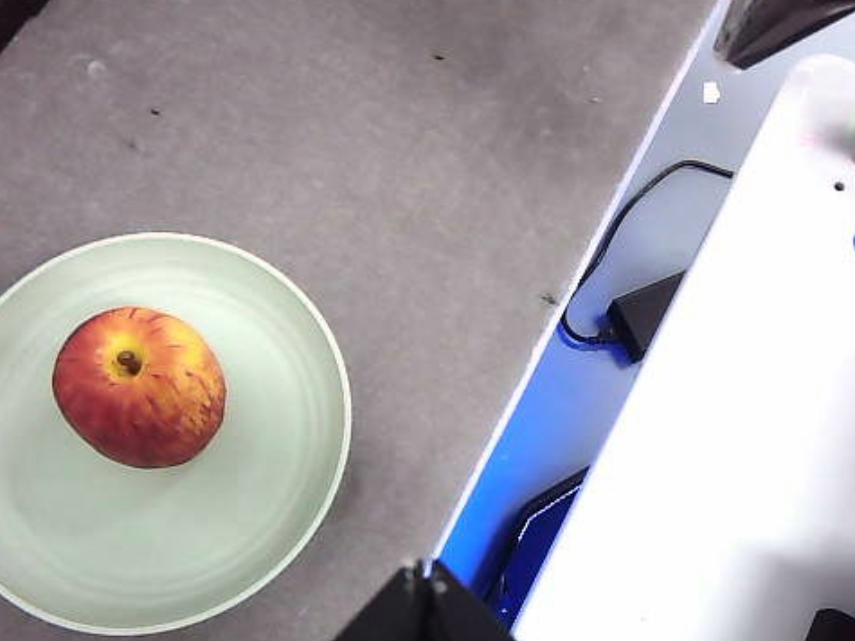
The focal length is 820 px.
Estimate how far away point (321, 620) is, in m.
0.398
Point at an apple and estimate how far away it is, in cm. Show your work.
Location: (141, 384)
Edge pixels: (81, 325), (203, 448)
Apparent size = √((203 - 81)² + (448 - 325)²) = 173 px
Real size ≈ 7.7 cm
Depth = focal length · real size / apparent size = 820 · 7.7 / 173 = 36.5 cm
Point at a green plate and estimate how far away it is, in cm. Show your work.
Location: (99, 546)
Edge pixels: (142, 234), (142, 632)
Apparent size = 632 - 234 = 398 px
Real size ≈ 19.6 cm
Depth = focal length · real size / apparent size = 820 · 19.6 / 398 = 40.4 cm
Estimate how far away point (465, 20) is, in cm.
48.5
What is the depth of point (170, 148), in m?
0.462
